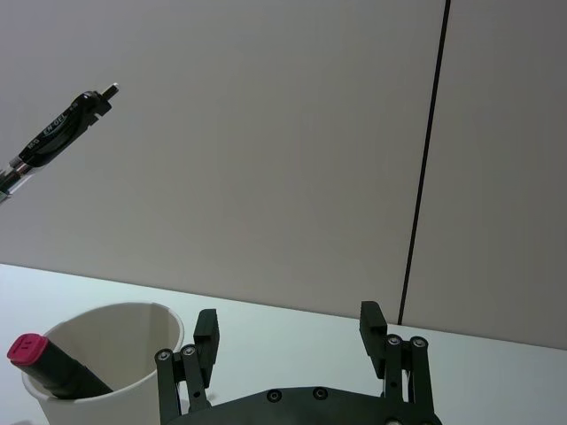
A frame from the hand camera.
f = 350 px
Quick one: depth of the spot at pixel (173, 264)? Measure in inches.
18.6
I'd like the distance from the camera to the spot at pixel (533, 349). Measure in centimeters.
37.7
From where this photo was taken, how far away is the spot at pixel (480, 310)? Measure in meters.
0.388
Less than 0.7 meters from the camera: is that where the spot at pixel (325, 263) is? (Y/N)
Y
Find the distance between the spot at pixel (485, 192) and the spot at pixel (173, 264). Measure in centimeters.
38.3
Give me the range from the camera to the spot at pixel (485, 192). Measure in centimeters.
34.2
